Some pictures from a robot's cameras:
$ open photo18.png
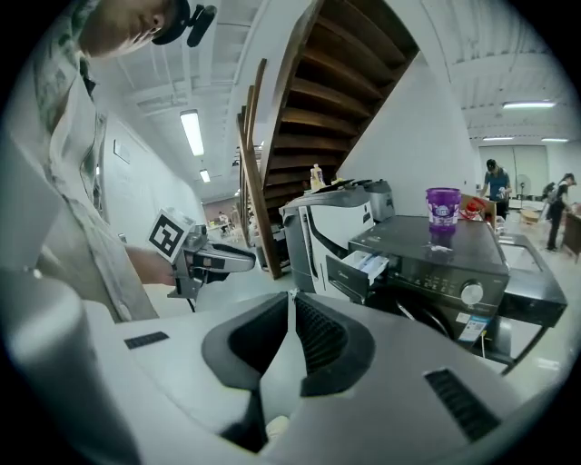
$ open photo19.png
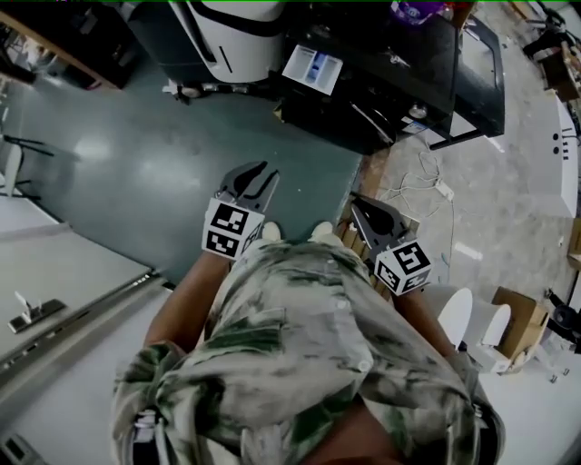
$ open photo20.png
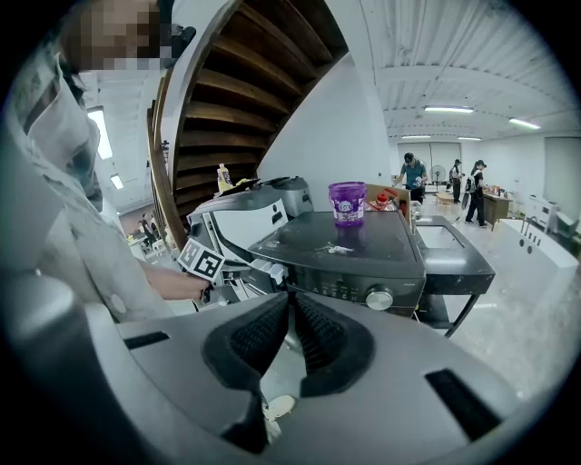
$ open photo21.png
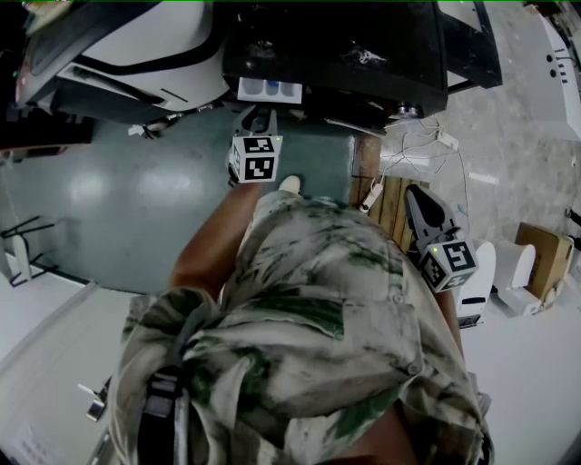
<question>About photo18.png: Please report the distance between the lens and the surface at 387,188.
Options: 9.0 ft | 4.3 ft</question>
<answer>4.3 ft</answer>
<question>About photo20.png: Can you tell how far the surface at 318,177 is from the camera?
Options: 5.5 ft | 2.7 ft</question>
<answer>5.5 ft</answer>
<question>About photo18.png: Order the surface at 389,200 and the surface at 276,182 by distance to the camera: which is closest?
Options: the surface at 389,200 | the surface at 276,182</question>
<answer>the surface at 389,200</answer>
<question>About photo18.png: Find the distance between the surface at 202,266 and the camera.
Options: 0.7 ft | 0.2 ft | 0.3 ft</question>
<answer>0.7 ft</answer>
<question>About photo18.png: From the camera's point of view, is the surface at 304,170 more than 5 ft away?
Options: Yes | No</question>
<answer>Yes</answer>
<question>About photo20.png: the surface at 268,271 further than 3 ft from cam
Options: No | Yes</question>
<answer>No</answer>
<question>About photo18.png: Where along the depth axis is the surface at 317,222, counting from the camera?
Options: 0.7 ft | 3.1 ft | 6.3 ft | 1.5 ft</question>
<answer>3.1 ft</answer>
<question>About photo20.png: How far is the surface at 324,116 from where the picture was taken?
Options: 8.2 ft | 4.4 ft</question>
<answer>4.4 ft</answer>
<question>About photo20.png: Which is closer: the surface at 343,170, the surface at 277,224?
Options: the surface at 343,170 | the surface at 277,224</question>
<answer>the surface at 277,224</answer>
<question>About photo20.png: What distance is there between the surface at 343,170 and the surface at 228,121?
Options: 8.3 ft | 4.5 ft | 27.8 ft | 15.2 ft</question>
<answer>4.5 ft</answer>
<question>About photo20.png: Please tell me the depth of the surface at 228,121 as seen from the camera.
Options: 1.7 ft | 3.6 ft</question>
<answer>3.6 ft</answer>
